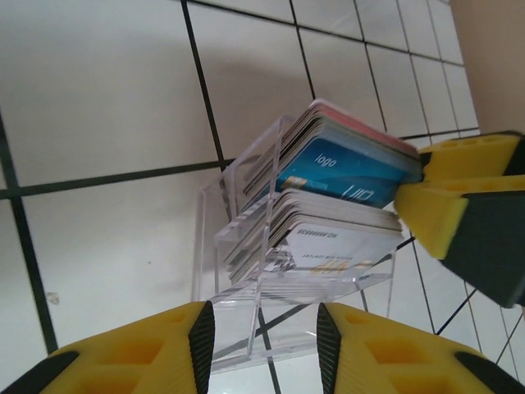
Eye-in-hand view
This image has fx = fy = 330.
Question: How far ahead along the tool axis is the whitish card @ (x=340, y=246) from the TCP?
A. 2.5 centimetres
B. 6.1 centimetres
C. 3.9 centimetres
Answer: B.

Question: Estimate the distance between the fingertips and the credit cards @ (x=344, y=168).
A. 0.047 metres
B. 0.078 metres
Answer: B.

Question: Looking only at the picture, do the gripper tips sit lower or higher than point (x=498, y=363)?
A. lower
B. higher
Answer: B.

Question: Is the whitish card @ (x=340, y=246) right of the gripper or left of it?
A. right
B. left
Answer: A.

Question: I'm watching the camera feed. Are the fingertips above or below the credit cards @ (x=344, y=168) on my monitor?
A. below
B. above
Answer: A.

